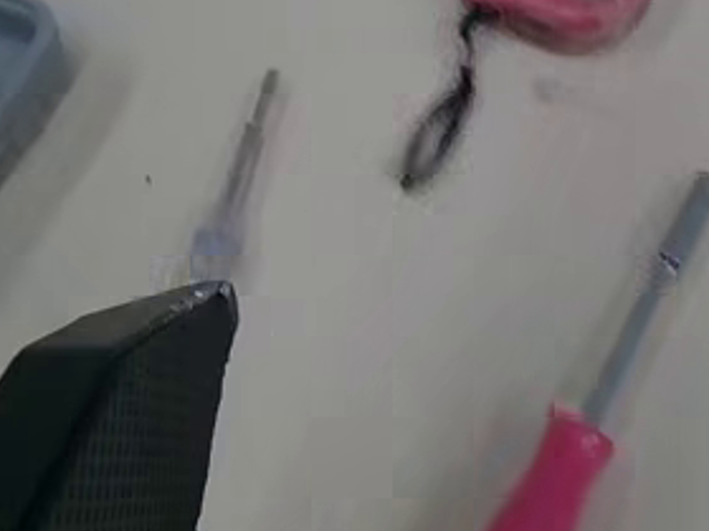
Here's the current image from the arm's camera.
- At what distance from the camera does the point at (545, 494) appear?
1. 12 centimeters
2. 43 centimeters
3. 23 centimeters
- 3
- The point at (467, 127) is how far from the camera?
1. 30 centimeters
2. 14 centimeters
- 1
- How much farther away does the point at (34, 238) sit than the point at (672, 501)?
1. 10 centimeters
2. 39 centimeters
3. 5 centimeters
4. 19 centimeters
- 3
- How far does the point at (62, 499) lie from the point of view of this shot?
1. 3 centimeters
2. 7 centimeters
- 2
